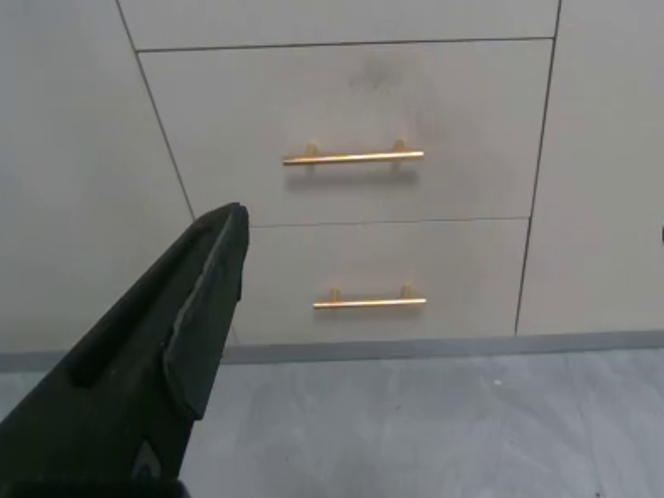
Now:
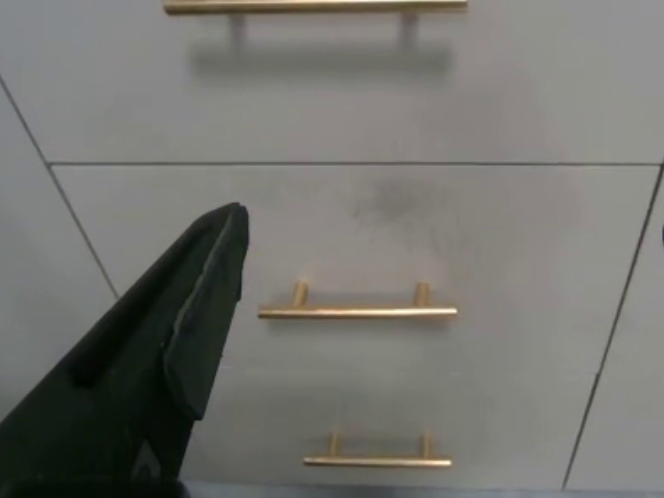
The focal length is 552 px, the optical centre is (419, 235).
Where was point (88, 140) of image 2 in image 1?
[171, 30]
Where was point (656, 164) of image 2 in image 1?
[548, 37]
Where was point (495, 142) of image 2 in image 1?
[441, 23]
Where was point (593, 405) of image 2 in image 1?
[531, 252]
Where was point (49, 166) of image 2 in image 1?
[137, 53]
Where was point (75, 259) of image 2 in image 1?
[149, 129]
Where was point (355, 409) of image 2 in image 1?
[351, 263]
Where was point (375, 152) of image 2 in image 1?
[363, 33]
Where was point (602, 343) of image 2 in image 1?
[530, 190]
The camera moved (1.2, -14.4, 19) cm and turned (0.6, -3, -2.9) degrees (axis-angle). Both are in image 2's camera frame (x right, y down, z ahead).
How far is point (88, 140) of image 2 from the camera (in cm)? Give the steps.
Match in image 1: (171, 30)
Lens distortion: small
Without the rotation = (171, 30) rotated by (-0.6, 3, 2.9) degrees = (216, 30)
Parallax in x = 216 − 88 = 128 px
Pixels from centre = 216 − 419 = -203 px
Depth = (focal length × move right − pixels from centre × move ahead) / parallax = (552 × 1.2 − (-203) × 19) / 128 = (662.4 − (-3857)) / 128 = 4519.4 / 128 = 35.3 cm
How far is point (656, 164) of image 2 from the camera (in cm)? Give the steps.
Match in image 1: (548, 37)
Lens distortion: small
Without the rotation = (548, 37) rotated by (-0.6, 3, 2.9) degrees = (588, 48)
Parallax in y = 48 − 164 = -116 px
Pixels from centre = 48 − 235 = -187 px
Depth = (focal length × move down − pixels from centre × move ahead) / parallax = (552 × (-14.4) − (-187) × 19) / (-116) = (-7948.8 − (-3553)) / (-116) = -4395.8 / (-116) = 37.9 cm
